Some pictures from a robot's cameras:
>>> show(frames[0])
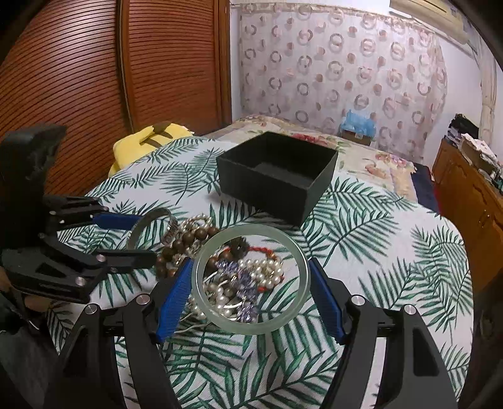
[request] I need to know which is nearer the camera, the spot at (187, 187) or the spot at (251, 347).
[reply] the spot at (251, 347)
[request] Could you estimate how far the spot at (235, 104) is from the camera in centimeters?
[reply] 215.3 centimetres
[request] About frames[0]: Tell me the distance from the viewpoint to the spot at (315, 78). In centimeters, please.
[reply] 156.9 centimetres
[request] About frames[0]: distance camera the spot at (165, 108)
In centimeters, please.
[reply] 87.9 centimetres
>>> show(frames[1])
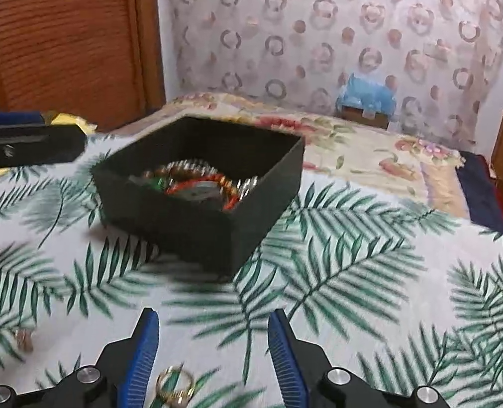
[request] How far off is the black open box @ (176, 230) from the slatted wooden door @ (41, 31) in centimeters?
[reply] 101.0 centimetres
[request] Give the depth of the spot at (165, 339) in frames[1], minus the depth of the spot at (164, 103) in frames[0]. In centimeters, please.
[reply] -69.6 centimetres
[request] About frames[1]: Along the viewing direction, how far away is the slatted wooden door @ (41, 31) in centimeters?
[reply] 71.6 centimetres
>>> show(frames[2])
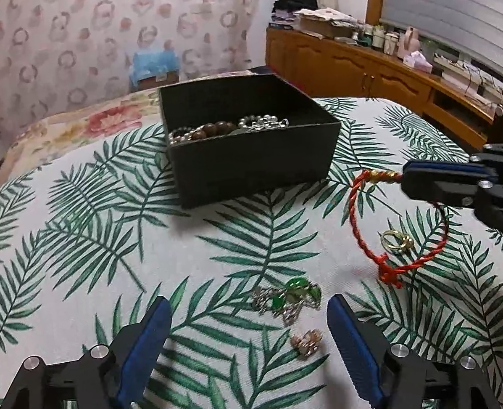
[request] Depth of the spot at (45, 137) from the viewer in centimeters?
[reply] 85.3 centimetres
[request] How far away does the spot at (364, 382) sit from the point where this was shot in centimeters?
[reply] 6.4 centimetres
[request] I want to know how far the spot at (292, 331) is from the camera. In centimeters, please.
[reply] 12.8 centimetres
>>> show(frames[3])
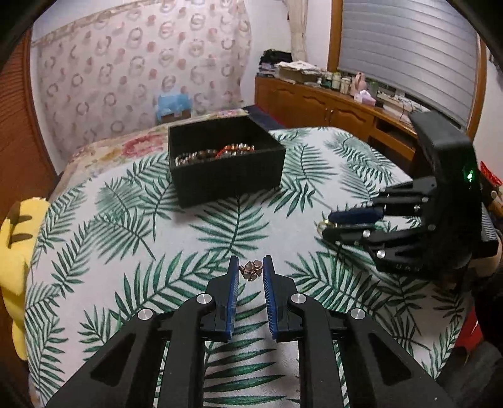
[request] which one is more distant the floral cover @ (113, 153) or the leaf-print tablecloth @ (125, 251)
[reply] the floral cover
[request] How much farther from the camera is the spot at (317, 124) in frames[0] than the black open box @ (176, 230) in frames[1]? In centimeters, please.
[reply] 168.9 centimetres
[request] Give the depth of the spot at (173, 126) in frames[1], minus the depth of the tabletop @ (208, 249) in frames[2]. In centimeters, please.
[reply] 12.1 centimetres
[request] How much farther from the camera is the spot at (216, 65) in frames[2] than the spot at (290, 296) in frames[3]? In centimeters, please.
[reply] 183.8 centimetres
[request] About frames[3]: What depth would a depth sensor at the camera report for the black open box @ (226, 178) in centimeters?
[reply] 20.6 centimetres
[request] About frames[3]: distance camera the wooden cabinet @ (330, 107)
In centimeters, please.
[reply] 126.7 centimetres
